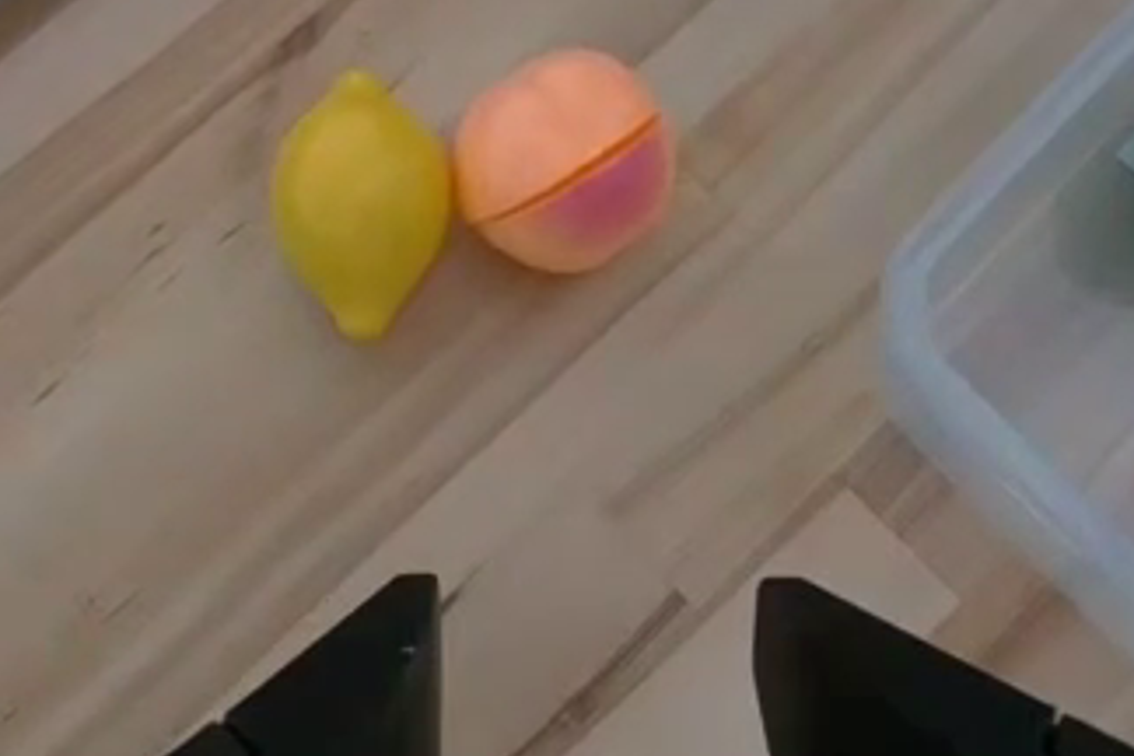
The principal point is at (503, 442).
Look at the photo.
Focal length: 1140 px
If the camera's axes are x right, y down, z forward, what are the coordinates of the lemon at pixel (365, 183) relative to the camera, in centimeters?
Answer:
[-3.1, -5.9, 25.9]
